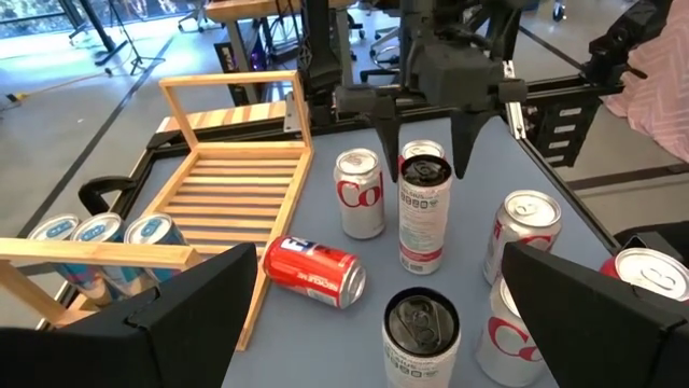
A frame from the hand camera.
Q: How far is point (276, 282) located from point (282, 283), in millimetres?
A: 46 millimetres
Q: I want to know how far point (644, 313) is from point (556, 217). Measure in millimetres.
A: 333 millimetres
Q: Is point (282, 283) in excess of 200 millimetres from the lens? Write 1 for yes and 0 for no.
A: 1
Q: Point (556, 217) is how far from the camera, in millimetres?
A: 354 millimetres
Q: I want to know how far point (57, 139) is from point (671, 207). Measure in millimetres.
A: 3709 millimetres
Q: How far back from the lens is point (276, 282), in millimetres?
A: 456 millimetres
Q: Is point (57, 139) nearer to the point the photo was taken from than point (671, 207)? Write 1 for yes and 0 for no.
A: 0
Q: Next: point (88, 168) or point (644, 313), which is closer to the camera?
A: point (644, 313)
